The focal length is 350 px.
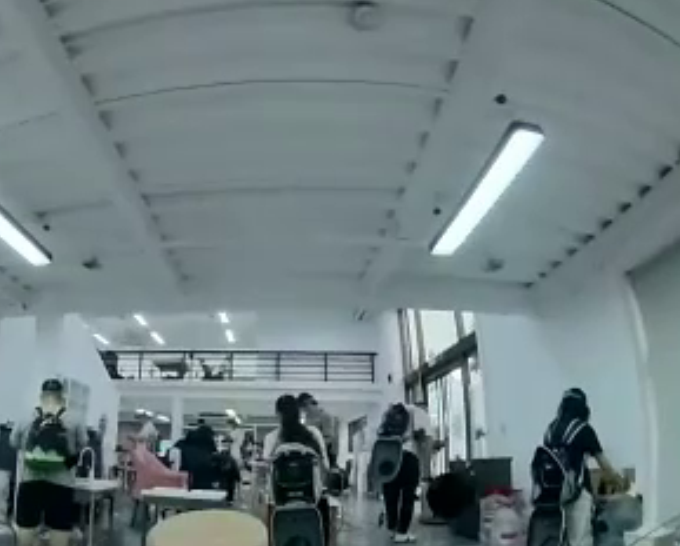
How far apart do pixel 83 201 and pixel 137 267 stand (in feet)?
3.386

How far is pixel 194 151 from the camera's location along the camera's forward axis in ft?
6.786

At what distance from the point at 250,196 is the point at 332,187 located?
0.560 metres

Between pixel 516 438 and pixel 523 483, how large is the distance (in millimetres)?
492

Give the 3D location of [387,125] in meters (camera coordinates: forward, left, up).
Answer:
(2.129, -0.284, 0.826)

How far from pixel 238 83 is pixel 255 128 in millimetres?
306

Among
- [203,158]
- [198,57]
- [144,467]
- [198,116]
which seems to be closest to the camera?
[198,57]

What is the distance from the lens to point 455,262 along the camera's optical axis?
3.513 m

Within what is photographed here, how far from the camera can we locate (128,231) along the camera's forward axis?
2576 mm

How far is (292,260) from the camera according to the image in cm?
332.2

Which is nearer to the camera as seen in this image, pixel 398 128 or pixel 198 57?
pixel 198 57

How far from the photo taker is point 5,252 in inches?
93.71

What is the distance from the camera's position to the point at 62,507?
162.6cm

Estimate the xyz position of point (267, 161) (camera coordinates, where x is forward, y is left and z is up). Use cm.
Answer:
(224.4, 41.8, 70.2)

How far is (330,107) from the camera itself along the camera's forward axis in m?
1.971

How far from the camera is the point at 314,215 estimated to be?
2781 millimetres

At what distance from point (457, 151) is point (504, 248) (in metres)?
1.346

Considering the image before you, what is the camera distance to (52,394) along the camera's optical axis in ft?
6.368

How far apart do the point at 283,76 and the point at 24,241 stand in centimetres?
197.5

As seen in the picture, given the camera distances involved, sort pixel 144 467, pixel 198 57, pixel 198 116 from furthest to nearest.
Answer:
1. pixel 144 467
2. pixel 198 116
3. pixel 198 57

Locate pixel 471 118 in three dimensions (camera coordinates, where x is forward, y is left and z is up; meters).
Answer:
(2.090, -0.748, 0.864)

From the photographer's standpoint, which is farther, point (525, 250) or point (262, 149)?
point (525, 250)

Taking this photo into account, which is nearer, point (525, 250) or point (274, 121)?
point (274, 121)
